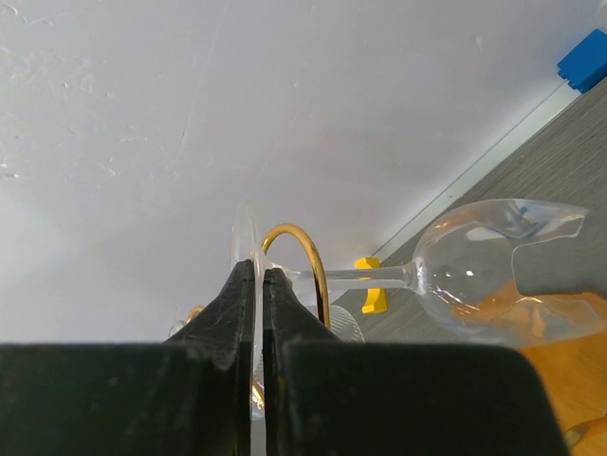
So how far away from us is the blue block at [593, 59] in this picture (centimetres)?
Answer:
38.5
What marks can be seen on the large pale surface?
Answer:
Scratches and scuffs
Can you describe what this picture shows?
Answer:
Black gripper fingers hold a clear stemmed glass with a broken bowl by its base, near a scuffed pale surface, with a gold-coloured curved rod and small blue and yellow objects nearby.
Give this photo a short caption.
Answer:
Gripper holding a broken wine glass
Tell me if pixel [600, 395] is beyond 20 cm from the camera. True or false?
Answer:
True
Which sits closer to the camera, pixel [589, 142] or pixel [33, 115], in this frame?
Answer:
pixel [33, 115]
